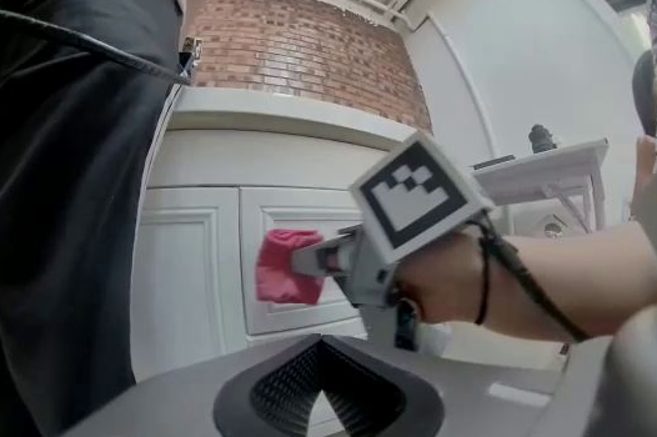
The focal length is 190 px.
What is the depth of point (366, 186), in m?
0.125
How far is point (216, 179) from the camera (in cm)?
25.0
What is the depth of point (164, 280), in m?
0.223
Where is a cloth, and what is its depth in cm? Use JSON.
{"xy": [285, 266], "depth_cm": 21.9}
